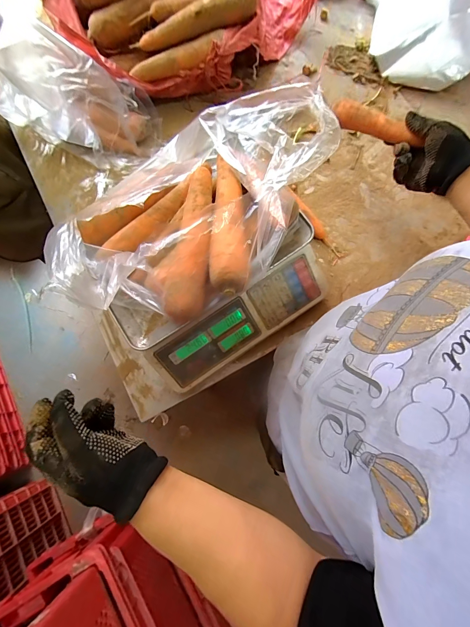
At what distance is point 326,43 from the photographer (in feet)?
2.26

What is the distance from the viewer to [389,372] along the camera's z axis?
0.643 ft

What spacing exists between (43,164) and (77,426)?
24.97 inches

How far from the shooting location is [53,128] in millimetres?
519

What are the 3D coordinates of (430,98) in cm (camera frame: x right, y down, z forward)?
(43.8, -48.1, 63.7)

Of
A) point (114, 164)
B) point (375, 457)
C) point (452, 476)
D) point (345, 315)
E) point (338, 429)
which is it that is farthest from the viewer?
point (114, 164)

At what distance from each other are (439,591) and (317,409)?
4.69 inches

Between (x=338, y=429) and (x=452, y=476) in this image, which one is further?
(x=338, y=429)

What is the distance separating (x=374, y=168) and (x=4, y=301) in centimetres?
169.6

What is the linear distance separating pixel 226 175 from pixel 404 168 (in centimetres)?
28.0

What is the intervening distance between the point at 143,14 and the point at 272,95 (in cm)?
45.9

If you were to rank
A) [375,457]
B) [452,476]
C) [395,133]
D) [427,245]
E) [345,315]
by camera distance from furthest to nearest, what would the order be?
1. [427,245]
2. [395,133]
3. [345,315]
4. [375,457]
5. [452,476]

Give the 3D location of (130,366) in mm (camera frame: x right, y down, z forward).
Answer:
(-195, 100, 531)

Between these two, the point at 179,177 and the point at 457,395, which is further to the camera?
the point at 179,177

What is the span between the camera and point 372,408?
19.1cm

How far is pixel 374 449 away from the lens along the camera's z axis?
176 millimetres

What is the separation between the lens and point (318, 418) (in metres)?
0.23

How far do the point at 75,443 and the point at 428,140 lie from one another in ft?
1.86

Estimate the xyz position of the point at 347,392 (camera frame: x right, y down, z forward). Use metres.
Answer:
(0.085, 0.060, 0.214)

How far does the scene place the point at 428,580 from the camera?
12.3cm

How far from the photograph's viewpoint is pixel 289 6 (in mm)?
650

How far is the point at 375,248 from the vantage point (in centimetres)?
55.5

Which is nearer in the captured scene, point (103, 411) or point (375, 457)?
point (375, 457)
